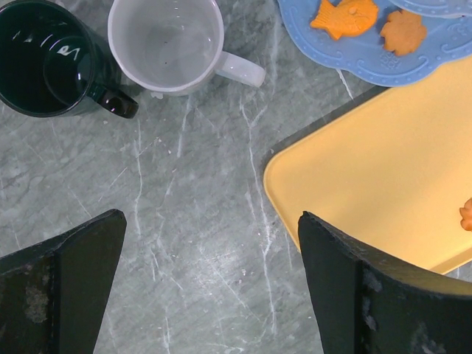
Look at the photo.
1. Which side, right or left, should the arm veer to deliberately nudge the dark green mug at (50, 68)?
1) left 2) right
1
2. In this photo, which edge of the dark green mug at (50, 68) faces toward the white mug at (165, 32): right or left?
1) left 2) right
2
